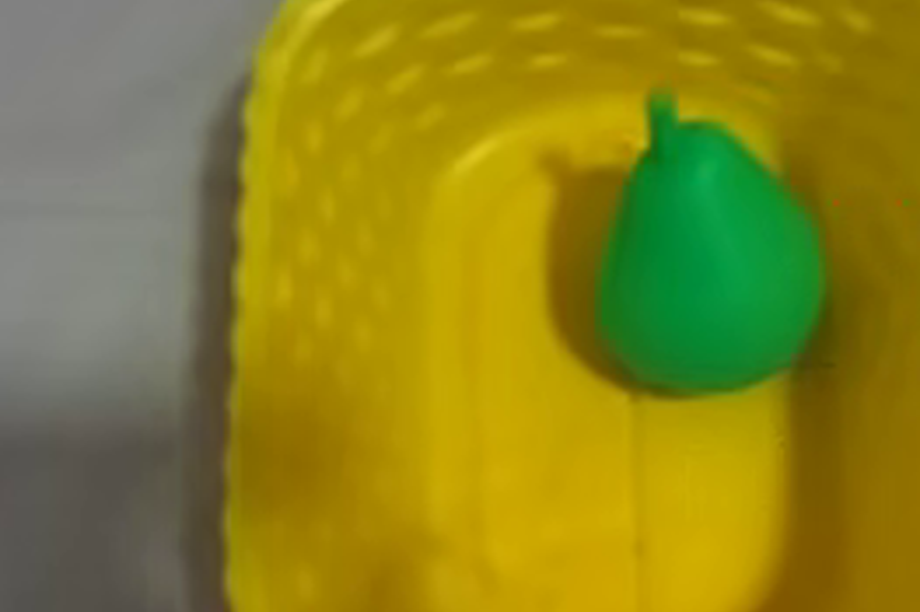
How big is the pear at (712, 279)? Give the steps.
Real span: about 7.7 cm
Opposite edges: (675, 395), (752, 155)
Span in the image = sqrt((752 - 675)^2 + (395 - 155)^2) = 252 px
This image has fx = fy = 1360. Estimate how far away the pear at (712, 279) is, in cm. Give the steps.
Depth = focal length * real span / span in the image = 1360 * 7.7 / 252 = 41.6 cm
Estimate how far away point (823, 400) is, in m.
0.427
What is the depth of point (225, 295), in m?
0.443
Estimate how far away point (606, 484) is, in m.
0.427
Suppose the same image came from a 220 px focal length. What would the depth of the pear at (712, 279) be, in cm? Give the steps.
Depth = focal length * real span / span in the image = 220 * 7.7 / 252 = 6.7 cm
